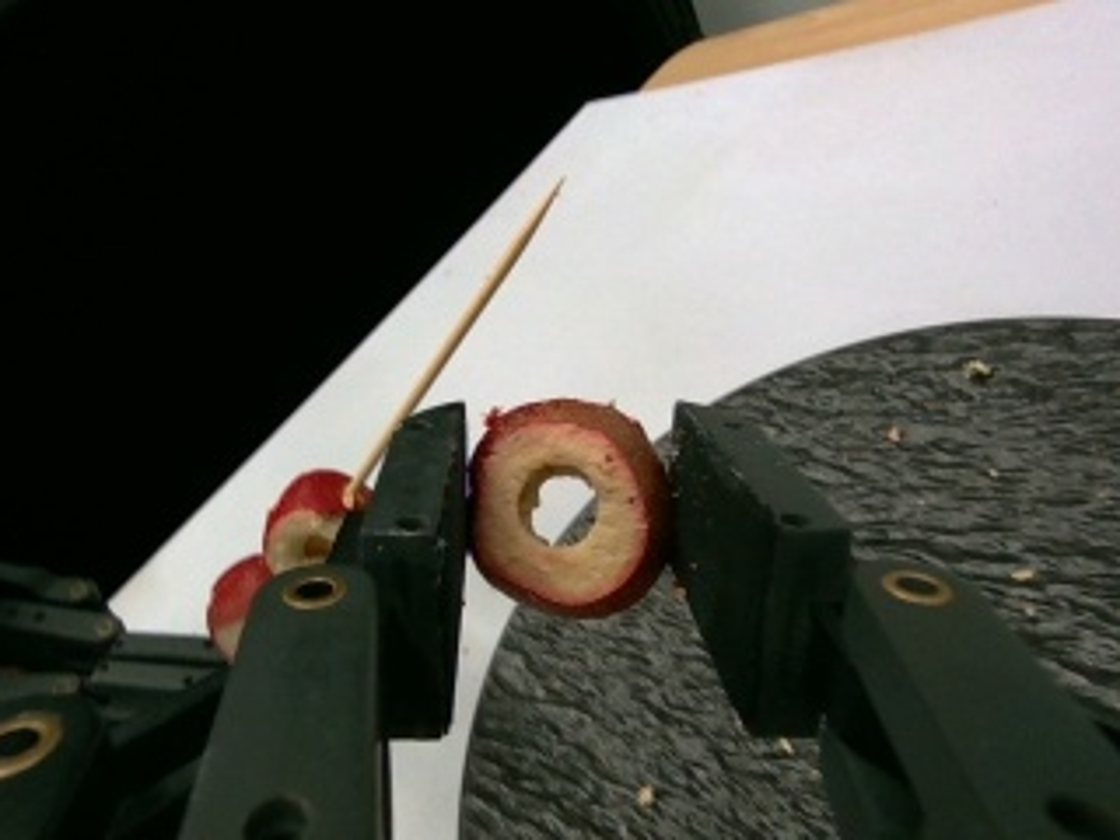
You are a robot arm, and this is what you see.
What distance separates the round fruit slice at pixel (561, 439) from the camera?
About 8.6 cm.

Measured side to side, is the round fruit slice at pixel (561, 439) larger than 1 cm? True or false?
True.

